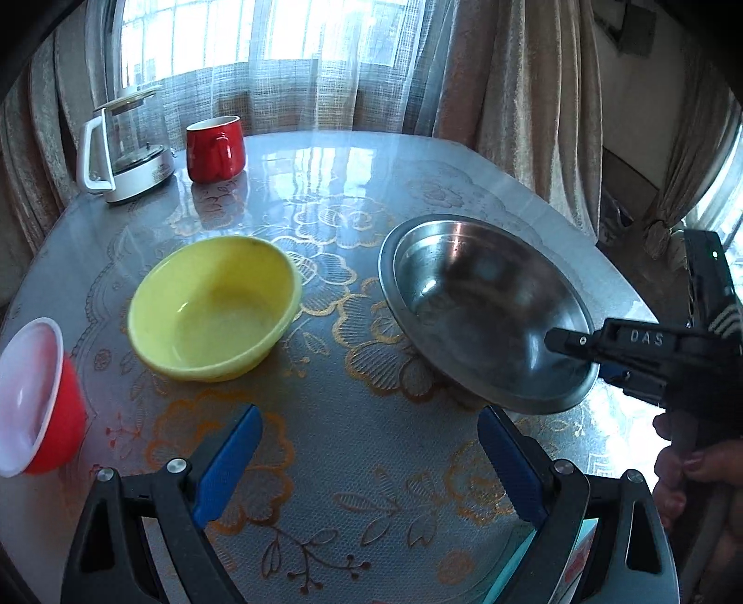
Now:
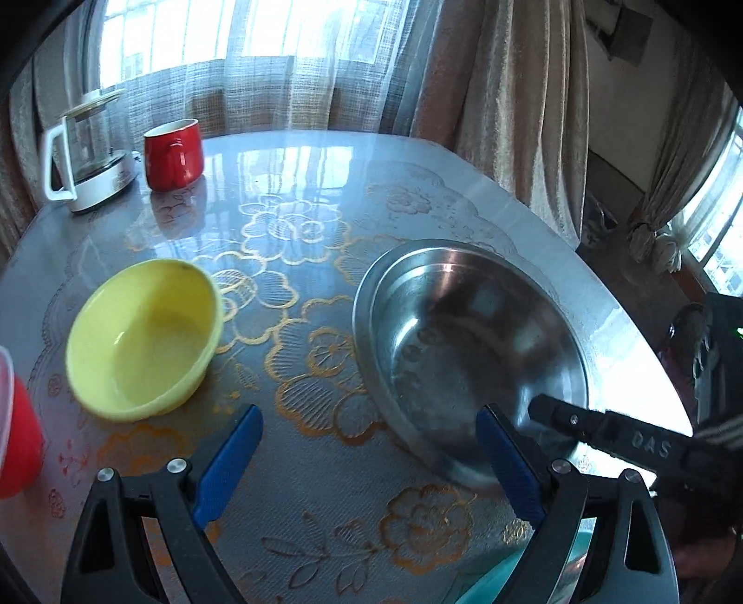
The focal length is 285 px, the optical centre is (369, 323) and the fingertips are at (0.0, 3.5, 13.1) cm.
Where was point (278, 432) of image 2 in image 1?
[349, 392]
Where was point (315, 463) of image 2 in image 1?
[385, 420]
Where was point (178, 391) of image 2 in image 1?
[253, 354]
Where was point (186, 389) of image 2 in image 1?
[261, 352]
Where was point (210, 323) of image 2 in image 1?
[286, 292]
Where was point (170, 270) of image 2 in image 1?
[238, 246]
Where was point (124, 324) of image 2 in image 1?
[189, 296]
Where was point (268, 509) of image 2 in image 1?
[341, 465]
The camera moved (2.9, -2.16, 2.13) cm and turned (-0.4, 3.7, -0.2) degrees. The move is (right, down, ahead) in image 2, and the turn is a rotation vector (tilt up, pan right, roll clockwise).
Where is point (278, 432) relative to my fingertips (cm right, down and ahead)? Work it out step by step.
Same point in image 1: (349, 392)
Lens distortion: too large to triangulate
Depth by eye ~ 15.0 cm
Right of the camera ~ -5.2 cm
Down from the camera ~ 6.3 cm
Offset = (right, down, depth) - fingertips = (-5.2, 6.3, 15.0) - (0.0, 3.5, 13.1) = (-5.2, 2.8, 1.9) cm
Between the fingers? no
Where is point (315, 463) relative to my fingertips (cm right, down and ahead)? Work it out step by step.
Same point in image 1: (385, 420)
Lens distortion: too large to triangulate
Depth by eye ~ 14.3 cm
Right of the camera ~ -3.0 cm
Down from the camera ~ 7.8 cm
Offset = (right, down, depth) - fingertips = (-3.0, 7.8, 14.3) - (0.0, 3.5, 13.1) = (-3.0, 4.3, 1.2) cm
Between the fingers? no
